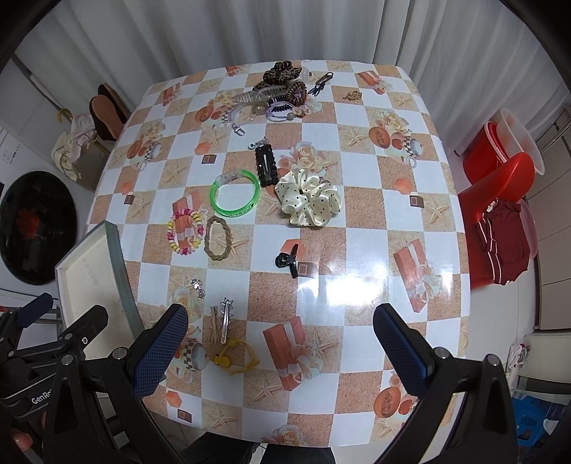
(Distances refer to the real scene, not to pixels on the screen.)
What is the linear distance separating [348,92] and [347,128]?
0.118 meters

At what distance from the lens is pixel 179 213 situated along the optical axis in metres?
0.323

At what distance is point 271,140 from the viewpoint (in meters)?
0.346

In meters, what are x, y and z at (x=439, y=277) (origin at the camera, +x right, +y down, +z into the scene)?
(0.235, 0.049, 0.258)

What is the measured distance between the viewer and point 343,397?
0.236m

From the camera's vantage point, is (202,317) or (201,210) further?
(201,210)

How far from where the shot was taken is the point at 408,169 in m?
0.308

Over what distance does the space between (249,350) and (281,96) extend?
0.440 meters

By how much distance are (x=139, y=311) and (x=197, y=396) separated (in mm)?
162

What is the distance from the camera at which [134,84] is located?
55.5 centimetres

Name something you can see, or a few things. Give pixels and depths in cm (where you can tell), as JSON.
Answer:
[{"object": "yellow hair tie", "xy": [234, 359]}, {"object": "silver spiked clip", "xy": [226, 314], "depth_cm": 28.0}]

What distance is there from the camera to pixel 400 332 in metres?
0.080

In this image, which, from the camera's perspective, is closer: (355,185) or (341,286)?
(341,286)

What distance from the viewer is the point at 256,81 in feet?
1.314

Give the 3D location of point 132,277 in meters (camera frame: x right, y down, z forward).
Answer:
(-0.247, 0.058, 0.307)

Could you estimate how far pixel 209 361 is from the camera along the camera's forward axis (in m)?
0.266

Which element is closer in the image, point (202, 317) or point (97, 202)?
point (202, 317)

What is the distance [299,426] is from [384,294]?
0.224 meters
